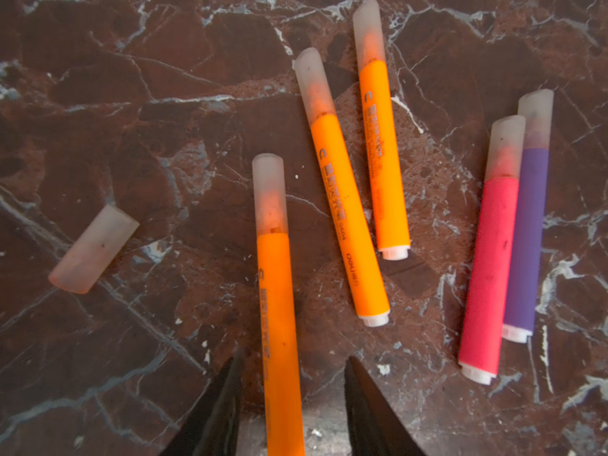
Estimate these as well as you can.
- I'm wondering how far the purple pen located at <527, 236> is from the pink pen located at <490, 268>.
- About 2.7 cm.
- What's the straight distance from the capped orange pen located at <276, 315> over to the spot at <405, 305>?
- approx 6.8 cm
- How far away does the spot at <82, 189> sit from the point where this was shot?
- About 11.8 cm.
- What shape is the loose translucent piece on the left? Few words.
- short cylinder
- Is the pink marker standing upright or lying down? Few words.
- lying down
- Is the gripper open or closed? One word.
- open
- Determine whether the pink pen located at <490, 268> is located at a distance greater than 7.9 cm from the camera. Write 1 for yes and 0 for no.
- 1
